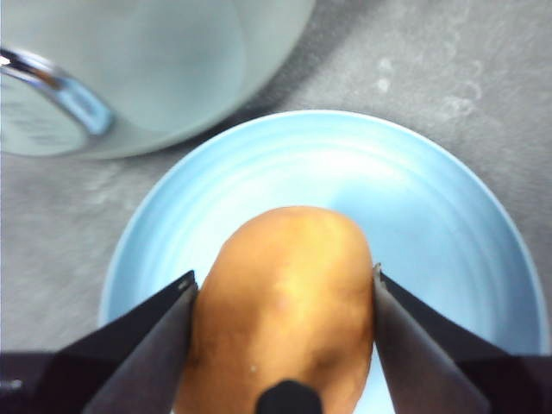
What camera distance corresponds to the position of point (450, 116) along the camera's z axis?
22.7 centimetres

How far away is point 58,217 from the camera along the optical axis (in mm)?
235

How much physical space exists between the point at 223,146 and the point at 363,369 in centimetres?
14.1

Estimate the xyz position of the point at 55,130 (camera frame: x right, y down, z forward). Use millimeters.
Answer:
(-96, -32, 164)

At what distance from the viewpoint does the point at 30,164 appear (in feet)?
0.812

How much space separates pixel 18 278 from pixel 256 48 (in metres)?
0.188

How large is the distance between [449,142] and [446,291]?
0.084 metres

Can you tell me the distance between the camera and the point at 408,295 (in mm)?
114

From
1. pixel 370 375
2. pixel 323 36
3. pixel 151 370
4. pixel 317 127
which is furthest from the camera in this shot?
pixel 323 36

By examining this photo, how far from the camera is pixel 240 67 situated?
0.189 metres

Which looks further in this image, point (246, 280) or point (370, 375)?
point (370, 375)

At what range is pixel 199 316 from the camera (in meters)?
0.110

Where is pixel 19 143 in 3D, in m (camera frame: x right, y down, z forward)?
(-0.119, -0.028, 0.176)

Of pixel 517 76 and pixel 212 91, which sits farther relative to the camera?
pixel 517 76

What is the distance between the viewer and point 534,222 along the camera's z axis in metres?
0.206

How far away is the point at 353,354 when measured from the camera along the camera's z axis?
10.2 cm

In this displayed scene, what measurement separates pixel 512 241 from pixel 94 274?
0.219 metres

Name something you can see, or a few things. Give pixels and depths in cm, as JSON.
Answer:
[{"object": "potato", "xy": [280, 331], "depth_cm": 9.3}, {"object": "plate", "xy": [431, 216], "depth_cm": 20.6}]
